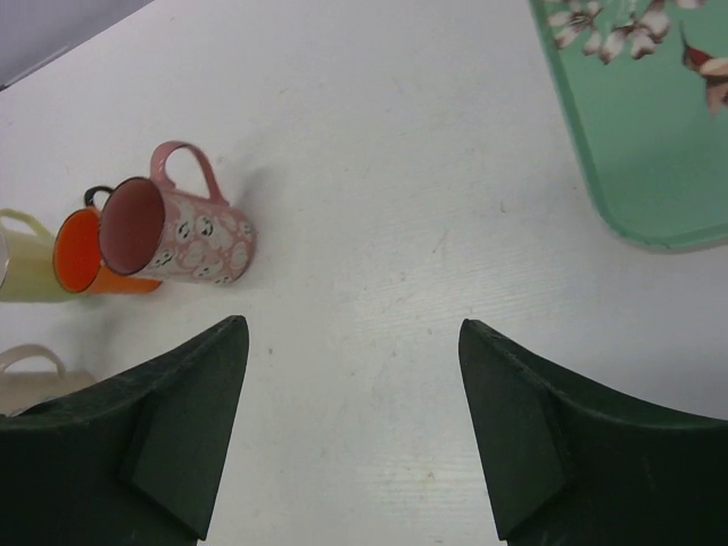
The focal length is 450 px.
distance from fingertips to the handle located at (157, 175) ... 12.3 inches
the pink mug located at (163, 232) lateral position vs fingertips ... left 6.3 inches
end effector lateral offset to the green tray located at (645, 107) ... right 8.3 inches
